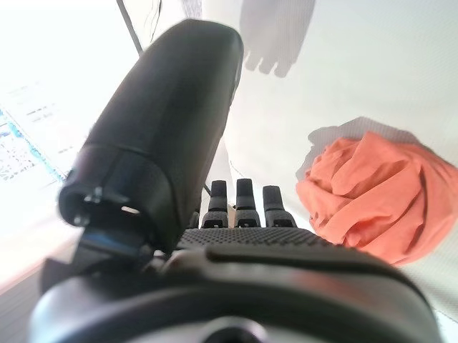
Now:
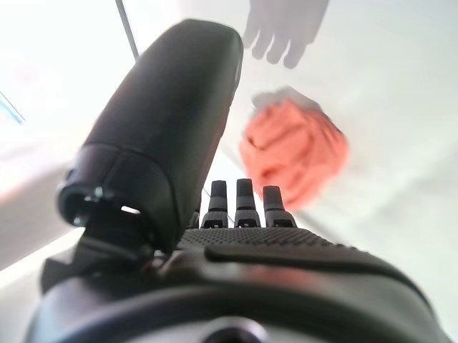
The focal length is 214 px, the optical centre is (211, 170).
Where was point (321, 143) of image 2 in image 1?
[436, 184]
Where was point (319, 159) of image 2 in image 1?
[439, 205]
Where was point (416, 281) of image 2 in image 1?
out of view
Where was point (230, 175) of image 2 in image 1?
hidden
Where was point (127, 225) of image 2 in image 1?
on the gripper
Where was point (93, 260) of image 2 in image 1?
on the gripper
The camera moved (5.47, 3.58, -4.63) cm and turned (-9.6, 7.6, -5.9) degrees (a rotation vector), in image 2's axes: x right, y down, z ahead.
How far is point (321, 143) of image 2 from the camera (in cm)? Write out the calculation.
Same point in image 1: (436, 184)
Lens distortion: small
Corrected for the turn = (436, 184) rotated by (9.6, -7.6, 5.9) degrees = (382, 168)
Parallax in x = 382 - 321 = 61 px
Pixels from centre = 382 - 211 = 171 px
Depth = (focal length * move right - pixels from centre * move ahead) / parallax = (214 * 5.47 - 171 * (-4.63)) / 61 = (1170.58 - (-791.73)) / 61 = 1962.31 / 61 = 32.2 cm
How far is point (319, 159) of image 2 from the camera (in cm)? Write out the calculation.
Same point in image 1: (439, 205)
Lens distortion: small
Corrected for the turn = (439, 205) rotated by (9.6, -7.6, 5.9) degrees = (380, 186)
Parallax in x = 380 - 319 = 61 px
Pixels from centre = 380 - 211 = 169 px
Depth = (focal length * move right - pixels from centre * move ahead) / parallax = (214 * 5.47 - 169 * (-4.63)) / 61 = (1170.58 - (-782.47)) / 61 = 1953.05 / 61 = 32.0 cm
